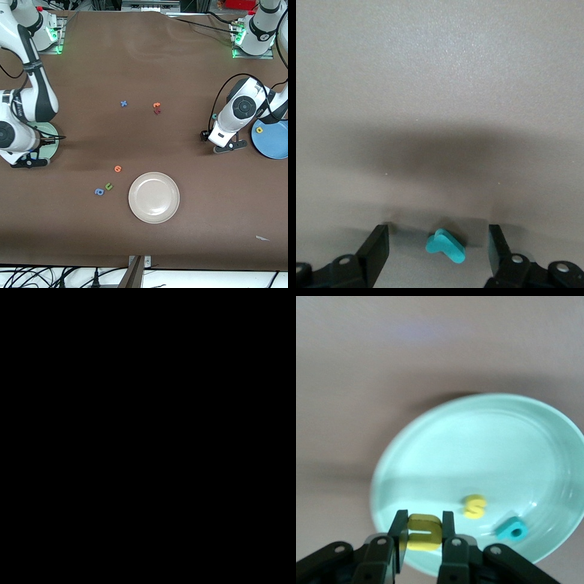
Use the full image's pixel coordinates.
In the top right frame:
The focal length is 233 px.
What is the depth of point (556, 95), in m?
0.137
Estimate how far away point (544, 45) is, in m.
0.131
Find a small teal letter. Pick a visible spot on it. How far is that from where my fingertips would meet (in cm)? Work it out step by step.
Where the fingertips would meet: pixel (438, 234), depth: about 16.4 cm
Small teal letter: pixel (446, 246), depth: about 15.0 cm
Forward = object depth - fingertip depth = 15.0 - 16.4 = -1.4 cm
Right of the fingertips: about 0.6 cm
Down from the fingertips: about 0.2 cm
Distance = sqrt(forward^2 + right^2 + down^2) = sqrt((-1.4)^2 + 0.6^2 + 0.2^2) = 1.5 cm
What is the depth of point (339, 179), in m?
0.148
